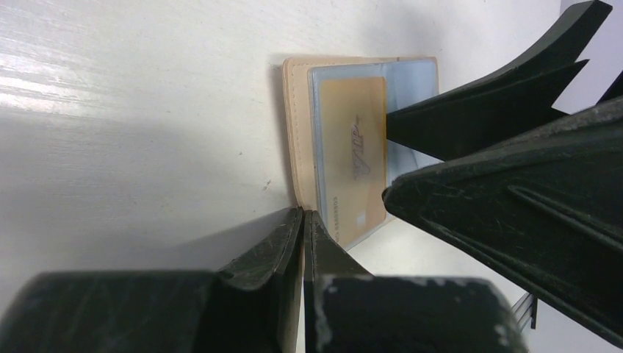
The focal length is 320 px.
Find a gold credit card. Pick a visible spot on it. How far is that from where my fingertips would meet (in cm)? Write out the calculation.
Where the fingertips would meet: pixel (305, 215), depth ≈ 14.9 cm
Gold credit card: pixel (353, 108), depth ≈ 16.3 cm
Forward = object depth − fingertip depth = 16.3 − 14.9 = 1.4 cm
Right of the fingertips ≈ 2.4 cm
Down from the fingertips ≈ -5.3 cm
Total distance = √(forward² + right² + down²) = √(1.4² + 2.4² + (-5.3)²) = 6.0 cm
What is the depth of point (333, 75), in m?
0.150
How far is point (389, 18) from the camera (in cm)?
19.8
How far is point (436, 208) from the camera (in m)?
0.100
